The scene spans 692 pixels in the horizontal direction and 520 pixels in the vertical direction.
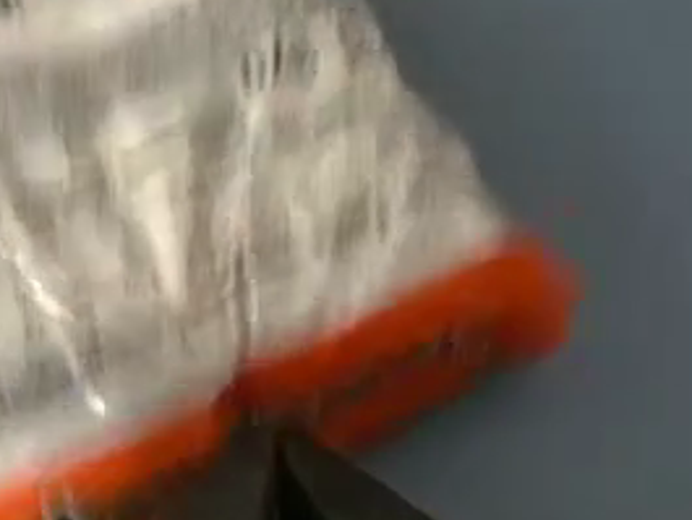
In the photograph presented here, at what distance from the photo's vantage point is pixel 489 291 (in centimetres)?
10.1

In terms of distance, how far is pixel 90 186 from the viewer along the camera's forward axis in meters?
0.097

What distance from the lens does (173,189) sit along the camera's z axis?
0.324ft

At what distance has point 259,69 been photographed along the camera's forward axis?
4.22 inches

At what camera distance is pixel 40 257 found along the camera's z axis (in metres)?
0.092

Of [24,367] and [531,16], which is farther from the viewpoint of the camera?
[531,16]

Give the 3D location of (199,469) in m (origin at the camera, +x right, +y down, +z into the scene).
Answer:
(-0.016, 0.023, 0.091)

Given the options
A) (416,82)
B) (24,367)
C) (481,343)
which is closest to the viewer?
(24,367)

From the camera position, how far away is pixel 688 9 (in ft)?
0.552

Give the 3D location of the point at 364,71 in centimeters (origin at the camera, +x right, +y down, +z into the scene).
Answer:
(0.2, -2.3, 10.8)

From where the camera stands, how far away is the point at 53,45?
10.5cm

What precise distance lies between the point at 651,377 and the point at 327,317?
2.09 inches

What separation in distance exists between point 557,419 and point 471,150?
4.9 centimetres

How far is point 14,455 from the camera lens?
0.277ft

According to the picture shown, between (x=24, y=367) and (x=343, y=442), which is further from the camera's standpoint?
(x=343, y=442)

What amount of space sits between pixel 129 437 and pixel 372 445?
39 mm

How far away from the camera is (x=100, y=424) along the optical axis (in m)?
0.087

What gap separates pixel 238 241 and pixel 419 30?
0.269ft

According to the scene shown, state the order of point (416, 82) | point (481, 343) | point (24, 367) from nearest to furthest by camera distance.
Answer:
1. point (24, 367)
2. point (481, 343)
3. point (416, 82)

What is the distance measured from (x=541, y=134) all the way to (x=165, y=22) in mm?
69

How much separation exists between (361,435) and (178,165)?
0.138ft

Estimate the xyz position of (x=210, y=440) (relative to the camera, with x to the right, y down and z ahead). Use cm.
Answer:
(-1.5, 2.0, 9.1)

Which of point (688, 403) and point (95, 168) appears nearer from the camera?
point (95, 168)
